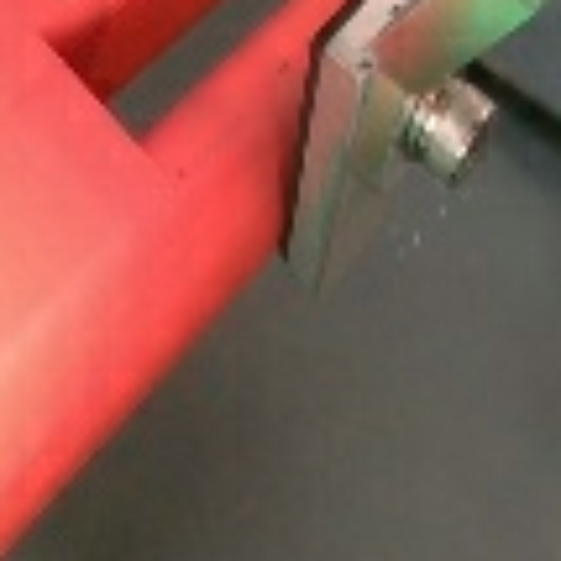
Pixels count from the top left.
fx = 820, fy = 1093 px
Report the depth value at the surface at (x=505, y=217). A rough figure will do.
about 11 inches
Quick one: depth of the surface at (x=76, y=495)? A rough figure will do.
about 8 inches
What's the distance from my viewpoint to the surface at (x=537, y=149)? A rough figure will do.
about 11 inches
What depth would a depth sensor at the camera report for the surface at (x=254, y=348)? A rough figure will do.
about 9 inches
Give the range difference of the surface at (x=264, y=327) relative to the surface at (x=374, y=144). A rough figure will do.
about 5 inches
please estimate depth for the surface at (x=222, y=537)
A rough figure will do.
about 8 inches
Please estimate how far the surface at (x=505, y=217) lies from the surface at (x=537, y=149). A rough figure will do.
about 1 inch
